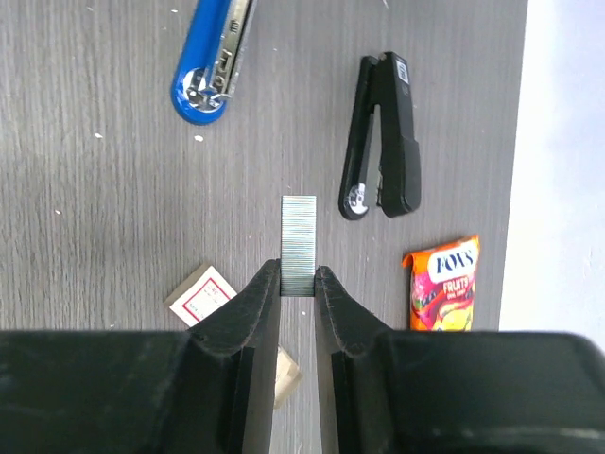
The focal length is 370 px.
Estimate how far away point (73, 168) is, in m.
0.210
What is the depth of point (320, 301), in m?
0.103
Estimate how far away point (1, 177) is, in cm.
19.0
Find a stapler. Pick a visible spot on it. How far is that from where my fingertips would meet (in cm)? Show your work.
Where the fingertips would meet: at (296, 271), depth ≈ 14.9 cm
Stapler: at (383, 94), depth ≈ 32.4 cm
Ahead = object depth − fingertip depth = 32.4 − 14.9 = 17.5 cm
Right of the fingertips ≈ 7.2 cm
Down from the fingertips ≈ -13.4 cm
Distance = √(ahead² + right² + down²) = √(17.5² + 7.2² + (-13.4)²) = 23.2 cm
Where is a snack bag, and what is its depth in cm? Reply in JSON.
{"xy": [444, 270], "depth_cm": 42.4}
